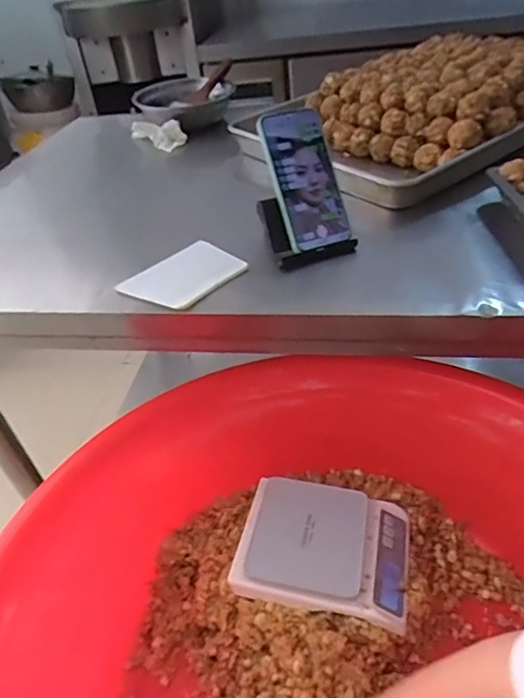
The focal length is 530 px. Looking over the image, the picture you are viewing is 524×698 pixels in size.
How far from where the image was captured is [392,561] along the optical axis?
591mm

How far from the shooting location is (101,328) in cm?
57.1

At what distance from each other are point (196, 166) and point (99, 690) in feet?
2.588

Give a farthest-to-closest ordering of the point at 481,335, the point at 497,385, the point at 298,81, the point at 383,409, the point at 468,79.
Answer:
1. the point at 298,81
2. the point at 468,79
3. the point at 383,409
4. the point at 497,385
5. the point at 481,335

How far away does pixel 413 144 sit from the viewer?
2.582 feet

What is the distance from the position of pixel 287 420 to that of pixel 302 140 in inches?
13.44

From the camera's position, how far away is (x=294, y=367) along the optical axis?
646 millimetres

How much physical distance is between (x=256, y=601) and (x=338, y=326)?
1.000 ft

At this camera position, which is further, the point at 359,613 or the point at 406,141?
the point at 406,141

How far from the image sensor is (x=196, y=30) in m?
1.515

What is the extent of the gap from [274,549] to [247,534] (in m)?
0.034

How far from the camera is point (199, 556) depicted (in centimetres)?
62.1

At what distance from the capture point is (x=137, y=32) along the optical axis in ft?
5.016

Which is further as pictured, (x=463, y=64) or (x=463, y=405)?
(x=463, y=64)

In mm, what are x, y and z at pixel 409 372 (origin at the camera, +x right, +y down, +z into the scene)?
(176, 29, 629)

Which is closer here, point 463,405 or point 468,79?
point 463,405

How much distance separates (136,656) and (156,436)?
0.782 ft

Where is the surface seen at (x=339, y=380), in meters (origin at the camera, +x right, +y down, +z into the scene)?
(0.097, 0.040, 0.654)

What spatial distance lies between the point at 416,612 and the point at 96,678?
0.339m

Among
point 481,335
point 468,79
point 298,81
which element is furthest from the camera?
point 298,81

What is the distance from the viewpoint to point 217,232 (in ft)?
3.296

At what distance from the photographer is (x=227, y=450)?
67.8cm

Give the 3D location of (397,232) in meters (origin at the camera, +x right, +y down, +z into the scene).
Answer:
(0.178, -0.153, 0.691)
